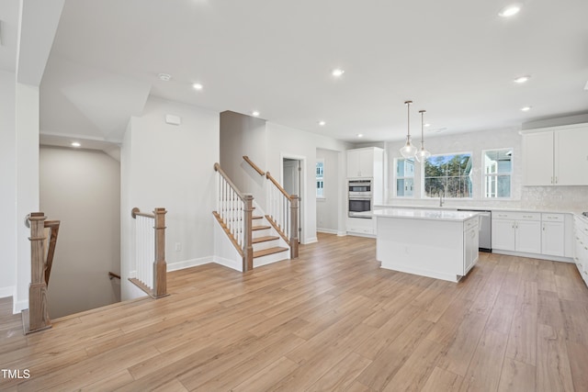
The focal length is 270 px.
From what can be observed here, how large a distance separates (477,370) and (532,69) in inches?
134

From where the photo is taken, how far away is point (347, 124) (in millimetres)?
6008

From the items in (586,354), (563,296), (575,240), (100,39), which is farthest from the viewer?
(575,240)

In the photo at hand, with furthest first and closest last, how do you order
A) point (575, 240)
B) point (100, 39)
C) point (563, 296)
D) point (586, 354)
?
point (575, 240)
point (563, 296)
point (100, 39)
point (586, 354)

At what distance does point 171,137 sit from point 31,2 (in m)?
2.82

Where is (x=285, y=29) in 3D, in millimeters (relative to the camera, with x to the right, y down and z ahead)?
(-79, -1504, 2486)

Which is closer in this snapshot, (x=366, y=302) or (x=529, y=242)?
(x=366, y=302)

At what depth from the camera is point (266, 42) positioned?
2707 millimetres

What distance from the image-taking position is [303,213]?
6625mm

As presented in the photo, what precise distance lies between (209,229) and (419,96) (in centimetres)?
411

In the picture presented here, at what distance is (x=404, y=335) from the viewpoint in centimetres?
245

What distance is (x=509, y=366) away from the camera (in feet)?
6.62

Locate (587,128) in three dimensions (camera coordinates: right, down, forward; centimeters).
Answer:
(521, -121, 488)

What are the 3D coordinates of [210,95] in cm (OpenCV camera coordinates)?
(-126, -152, 418)

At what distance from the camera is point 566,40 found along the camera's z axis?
2.64m

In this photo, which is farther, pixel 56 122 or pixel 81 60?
pixel 56 122

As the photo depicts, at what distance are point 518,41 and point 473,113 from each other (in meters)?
2.67

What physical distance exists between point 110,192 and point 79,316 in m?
3.08

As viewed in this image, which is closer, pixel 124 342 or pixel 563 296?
pixel 124 342

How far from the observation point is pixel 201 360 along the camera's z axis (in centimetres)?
209

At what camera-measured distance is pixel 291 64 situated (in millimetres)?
3176

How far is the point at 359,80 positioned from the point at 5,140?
175 inches

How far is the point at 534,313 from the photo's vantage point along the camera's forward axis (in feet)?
9.53
